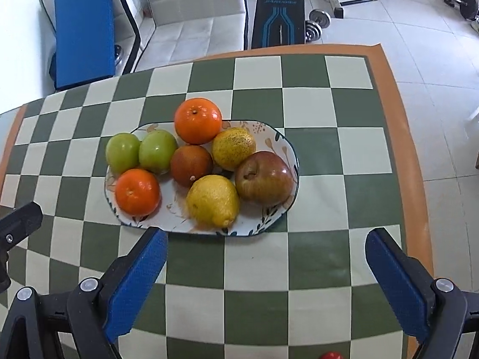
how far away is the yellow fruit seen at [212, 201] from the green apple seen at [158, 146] 4.4 inches.
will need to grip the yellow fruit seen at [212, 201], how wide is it 2.3 inches.
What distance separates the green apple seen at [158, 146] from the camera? 12.4 inches.
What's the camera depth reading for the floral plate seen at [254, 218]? 12.4 inches.
